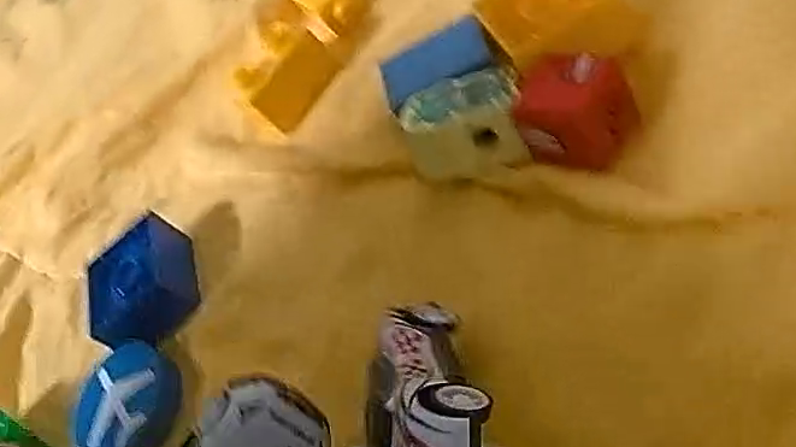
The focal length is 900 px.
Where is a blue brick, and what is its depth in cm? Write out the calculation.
Pixel: (449, 53)
Edges: (386, 89), (486, 37)
Span in pixels = √((486 - 386)² + (89 - 37)²) = 113 px
Real span ≈ 3.0 cm
Depth = focal length · real span / span in pixels = 900 · 3.0 / 113 = 23.9 cm
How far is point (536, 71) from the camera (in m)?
0.202
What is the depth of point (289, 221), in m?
0.247
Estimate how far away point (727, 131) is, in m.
0.180
